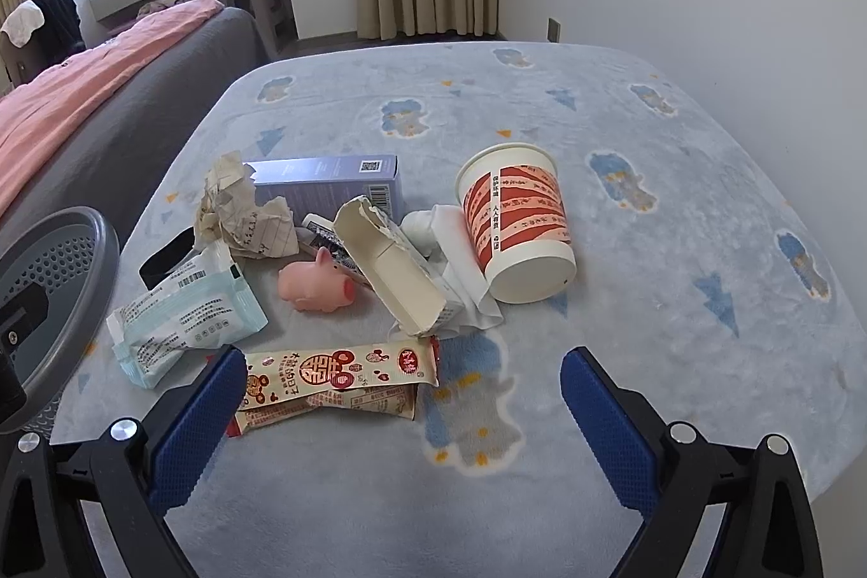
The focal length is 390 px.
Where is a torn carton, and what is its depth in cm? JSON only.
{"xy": [412, 291], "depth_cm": 19.8}
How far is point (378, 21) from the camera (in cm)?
173.3
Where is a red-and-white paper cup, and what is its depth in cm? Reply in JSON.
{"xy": [508, 188], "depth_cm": 22.1}
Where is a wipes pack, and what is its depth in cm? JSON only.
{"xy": [204, 306], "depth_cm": 21.5}
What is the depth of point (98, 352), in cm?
22.0
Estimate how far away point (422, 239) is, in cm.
24.7
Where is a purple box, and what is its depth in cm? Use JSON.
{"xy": [314, 185], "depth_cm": 26.9}
